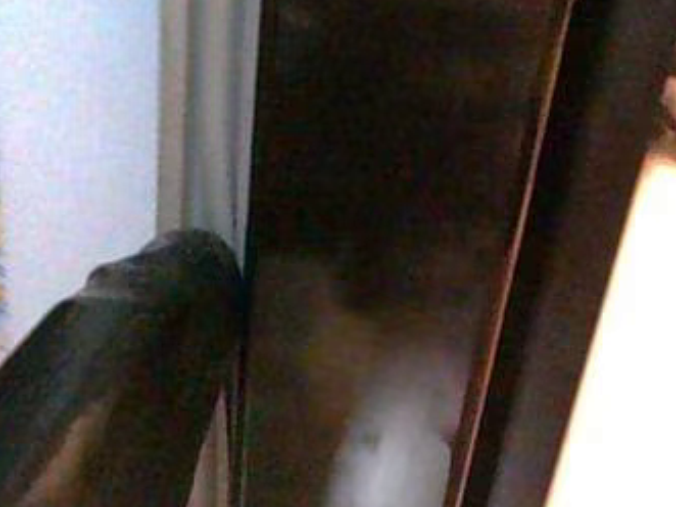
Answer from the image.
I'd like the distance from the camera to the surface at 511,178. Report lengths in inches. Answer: It's about 3.2 in away.
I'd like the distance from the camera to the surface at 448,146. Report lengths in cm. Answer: Estimated at 8.2 cm.
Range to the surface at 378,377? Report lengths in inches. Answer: It's roughly 3.7 in from the lens.
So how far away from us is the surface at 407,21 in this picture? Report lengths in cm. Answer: It's roughly 7.8 cm from the lens.
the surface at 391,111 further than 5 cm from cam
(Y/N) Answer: Y
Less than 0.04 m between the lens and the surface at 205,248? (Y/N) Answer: N
